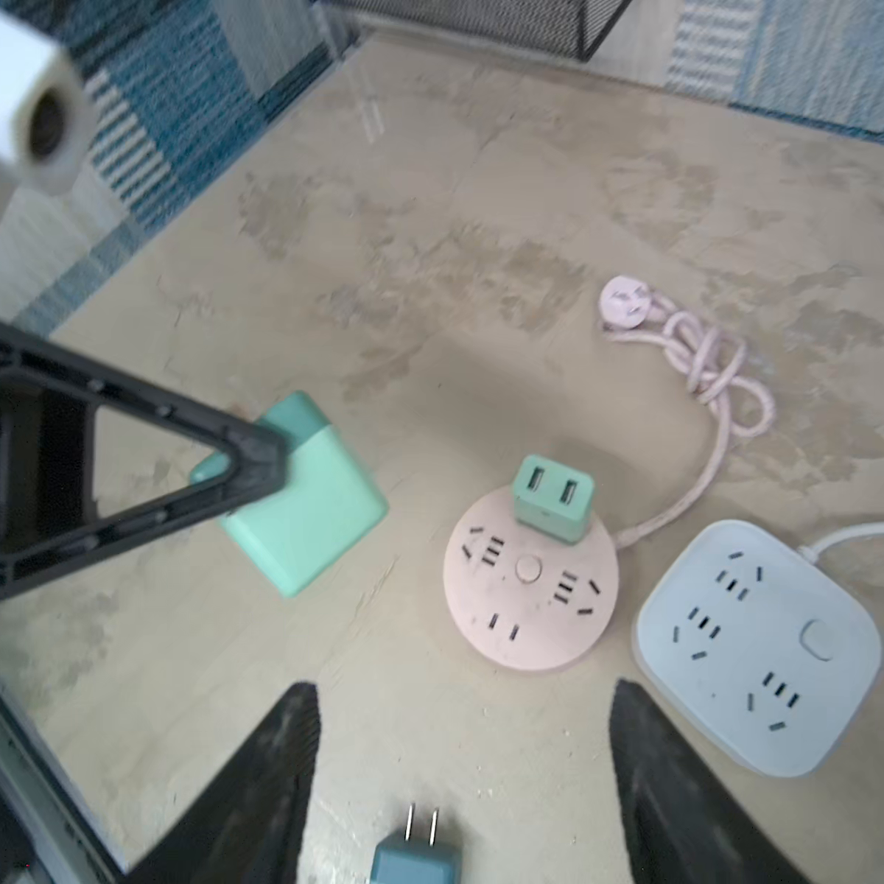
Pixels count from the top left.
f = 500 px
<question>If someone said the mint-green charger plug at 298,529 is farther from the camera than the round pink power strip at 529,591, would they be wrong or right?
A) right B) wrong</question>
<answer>B)</answer>
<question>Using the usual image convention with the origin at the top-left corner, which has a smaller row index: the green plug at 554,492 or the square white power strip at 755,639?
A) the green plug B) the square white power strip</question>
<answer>A)</answer>
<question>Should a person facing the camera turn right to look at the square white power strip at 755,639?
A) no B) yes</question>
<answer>A)</answer>
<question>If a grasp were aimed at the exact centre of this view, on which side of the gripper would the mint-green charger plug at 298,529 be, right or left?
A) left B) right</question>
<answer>A)</answer>
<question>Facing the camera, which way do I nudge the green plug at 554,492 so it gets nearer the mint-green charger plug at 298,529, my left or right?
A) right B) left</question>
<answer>A)</answer>
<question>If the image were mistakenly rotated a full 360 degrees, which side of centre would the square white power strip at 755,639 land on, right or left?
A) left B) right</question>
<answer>B)</answer>
